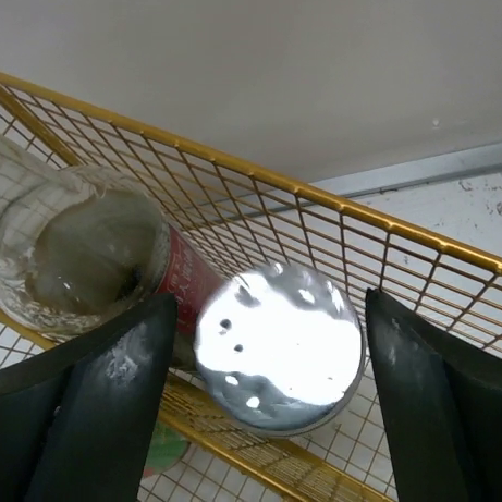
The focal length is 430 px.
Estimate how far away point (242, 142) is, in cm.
34.5
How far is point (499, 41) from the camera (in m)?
0.29
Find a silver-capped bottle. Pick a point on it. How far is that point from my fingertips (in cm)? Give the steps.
Where the fingertips would meet: at (270, 299), depth ≈ 14.9 cm
Silver-capped bottle: at (281, 349), depth ≈ 14.5 cm
Forward = object depth - fingertip depth = 14.5 - 14.9 = -0.4 cm
Right of the fingertips ≈ 0.4 cm
Down from the fingertips ≈ 1.6 cm
Distance = sqrt(forward^2 + right^2 + down^2) = sqrt((-0.4)^2 + 0.4^2 + 1.6^2) = 1.7 cm
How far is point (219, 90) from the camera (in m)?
0.29
